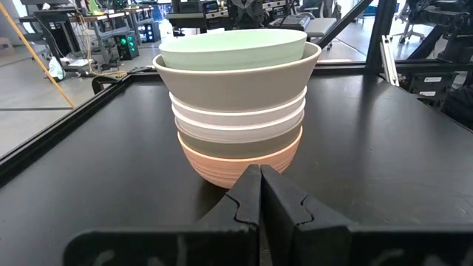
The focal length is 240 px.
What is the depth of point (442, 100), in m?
0.747
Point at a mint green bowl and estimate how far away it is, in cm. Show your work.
Position in the image: (188, 56)
Edge pixels: (162, 55), (304, 45)
Size in pixels = √((304 − 162)² + (55 − 45)²) = 142 px
Physical size ≈ 12.1 cm
Distance from the camera = focal length × physical size / size in pixels = 240 × 12.1 / 142 = 20.5 cm
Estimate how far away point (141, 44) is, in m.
5.806
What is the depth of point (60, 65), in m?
4.244
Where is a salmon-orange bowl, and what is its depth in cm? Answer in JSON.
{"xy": [220, 170], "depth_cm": 22.8}
